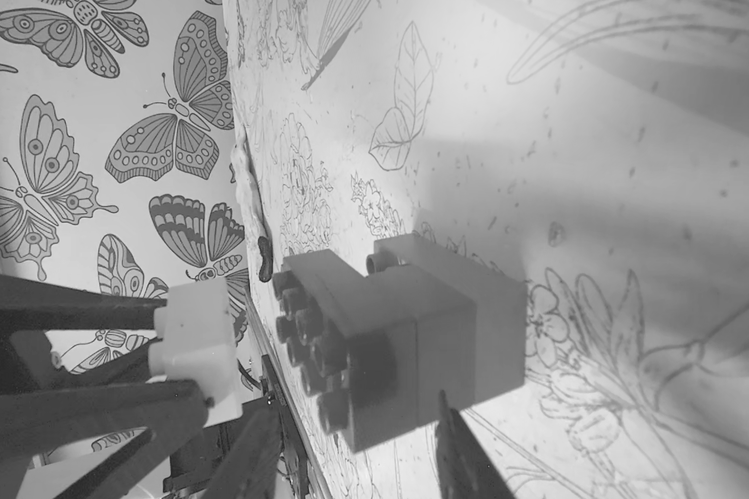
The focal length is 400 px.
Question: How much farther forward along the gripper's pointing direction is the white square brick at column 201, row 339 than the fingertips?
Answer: Roughly 0.029 m

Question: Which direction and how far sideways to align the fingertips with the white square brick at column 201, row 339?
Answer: Left 0.047 m

